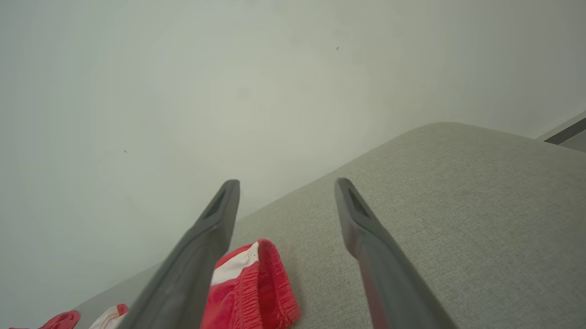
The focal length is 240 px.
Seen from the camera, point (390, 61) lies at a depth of 574 mm.
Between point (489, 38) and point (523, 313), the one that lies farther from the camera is point (489, 38).
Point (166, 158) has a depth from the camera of 611 mm.
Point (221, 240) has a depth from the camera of 84 mm.
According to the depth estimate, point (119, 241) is 667 mm from the camera.
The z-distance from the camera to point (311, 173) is 638 mm.
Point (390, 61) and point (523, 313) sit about 558 mm from each other.
